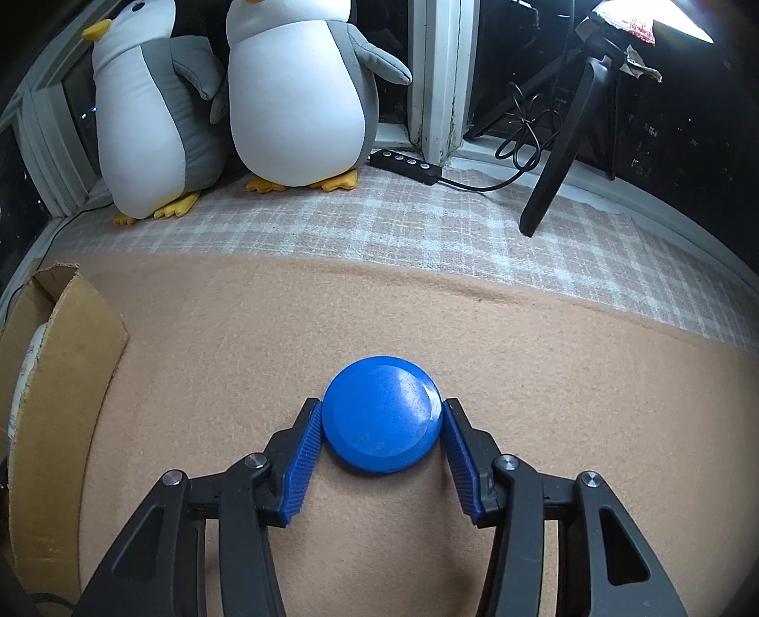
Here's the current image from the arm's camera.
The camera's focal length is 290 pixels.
1. Using a heat-style depth colormap where near is light and far is dark, would the round blue disc at pixel (380, 407) or the tripod leg at pixel (531, 217) be the lighter patch? Choose the tripod leg at pixel (531, 217) or the round blue disc at pixel (380, 407).
1: the tripod leg 2: the round blue disc
2
2. If the round blue disc at pixel (380, 407) and the tripod leg at pixel (531, 217) swapped places, which way would the round blue disc at pixel (380, 407) have to move across the image, left or right?
1: right 2: left
1
3. For the tripod leg at pixel (531, 217) and the round blue disc at pixel (380, 407) to be equally far from the camera by moving only the tripod leg at pixel (531, 217), should the tripod leg at pixel (531, 217) go away from the camera or toward the camera?
1: away from the camera 2: toward the camera
2
4. If I poke the tripod leg at pixel (531, 217) on its right side, will it slide toward the centre of the photo?
1: yes 2: no
1
